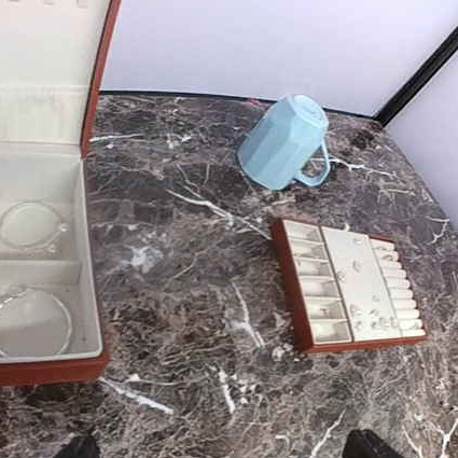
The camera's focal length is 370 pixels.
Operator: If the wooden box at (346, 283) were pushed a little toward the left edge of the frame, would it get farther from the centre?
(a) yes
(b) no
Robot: (b) no
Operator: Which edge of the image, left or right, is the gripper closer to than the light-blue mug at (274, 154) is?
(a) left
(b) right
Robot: (a) left
